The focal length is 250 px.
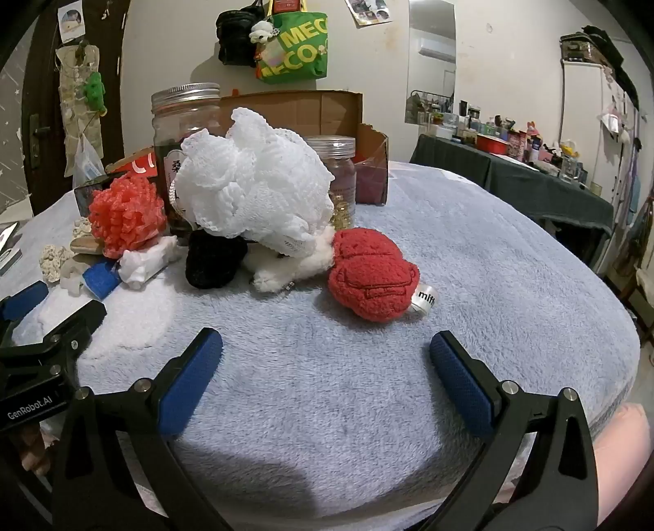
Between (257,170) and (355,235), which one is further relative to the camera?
(355,235)

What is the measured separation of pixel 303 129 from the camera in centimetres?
44.0

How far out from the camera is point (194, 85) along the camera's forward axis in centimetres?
12.7

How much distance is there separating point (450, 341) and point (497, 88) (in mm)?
1745

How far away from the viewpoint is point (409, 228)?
0.214 meters

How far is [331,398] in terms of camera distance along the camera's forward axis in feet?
0.282

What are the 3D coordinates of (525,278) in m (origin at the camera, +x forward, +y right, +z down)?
(0.153, 0.158, 0.014)

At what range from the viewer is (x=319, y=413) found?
0.263 feet

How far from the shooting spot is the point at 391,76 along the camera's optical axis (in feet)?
3.409

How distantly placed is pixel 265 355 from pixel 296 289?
48 mm

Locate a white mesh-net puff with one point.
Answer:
(254,180)

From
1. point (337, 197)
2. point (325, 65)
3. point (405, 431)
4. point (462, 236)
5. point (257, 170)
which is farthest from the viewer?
point (325, 65)

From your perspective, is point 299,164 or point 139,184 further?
point 139,184

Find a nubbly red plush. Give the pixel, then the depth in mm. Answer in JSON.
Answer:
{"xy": [372, 274], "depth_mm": 113}

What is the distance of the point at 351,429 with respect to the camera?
75mm

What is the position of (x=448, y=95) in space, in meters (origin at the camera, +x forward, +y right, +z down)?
(1.075, 0.700, -0.938)

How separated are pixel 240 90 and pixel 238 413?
1440mm

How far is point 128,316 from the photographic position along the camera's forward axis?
0.113m

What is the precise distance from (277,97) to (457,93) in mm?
1252
